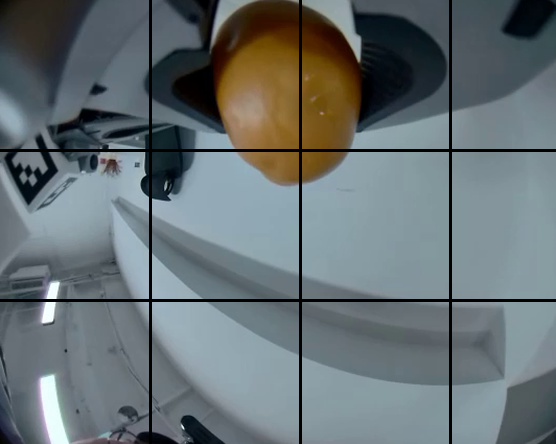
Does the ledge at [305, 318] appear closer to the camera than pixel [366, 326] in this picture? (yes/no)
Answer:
no
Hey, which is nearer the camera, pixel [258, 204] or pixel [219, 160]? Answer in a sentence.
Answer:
Pixel [258, 204] is nearer.
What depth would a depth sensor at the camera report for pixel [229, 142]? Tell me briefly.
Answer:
Close to 24.3 in.
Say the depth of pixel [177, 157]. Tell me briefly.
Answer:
28.4 in from the camera.
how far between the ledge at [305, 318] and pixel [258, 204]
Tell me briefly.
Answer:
About 16.7 in apart.
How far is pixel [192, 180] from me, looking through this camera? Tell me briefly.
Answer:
Somewhere near 30.8 in.
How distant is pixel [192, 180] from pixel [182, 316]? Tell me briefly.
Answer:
Close to 27.7 in.
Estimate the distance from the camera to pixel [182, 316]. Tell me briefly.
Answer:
Maybe 26.6 in.
